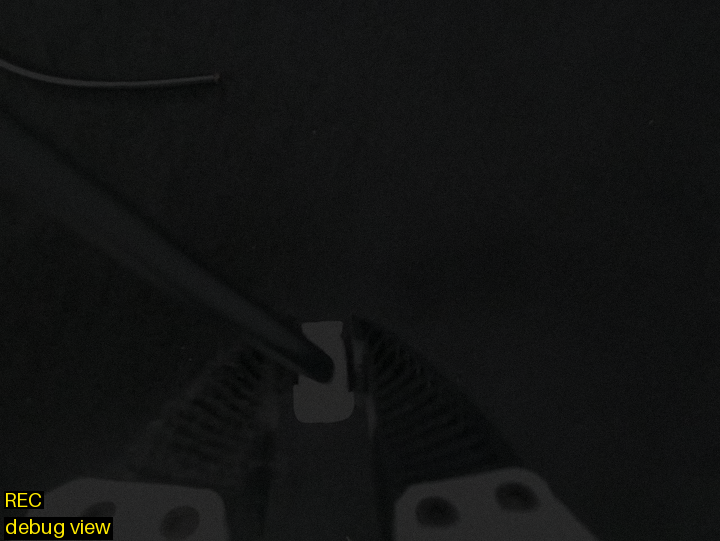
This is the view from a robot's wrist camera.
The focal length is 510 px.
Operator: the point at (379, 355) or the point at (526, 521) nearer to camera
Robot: The closer one is the point at (526, 521).
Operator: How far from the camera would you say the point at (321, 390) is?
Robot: 4.7 inches or so.
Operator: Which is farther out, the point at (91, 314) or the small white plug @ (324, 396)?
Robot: It would be the point at (91, 314).
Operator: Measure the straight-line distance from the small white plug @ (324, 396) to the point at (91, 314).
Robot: I'd say 3.8 inches.
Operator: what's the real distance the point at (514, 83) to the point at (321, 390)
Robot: About 4.6 inches.
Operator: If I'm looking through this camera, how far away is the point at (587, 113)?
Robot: It's 6.8 inches away.
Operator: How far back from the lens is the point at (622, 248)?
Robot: 7.2 inches.
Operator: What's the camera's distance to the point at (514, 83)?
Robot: Roughly 6.6 inches.
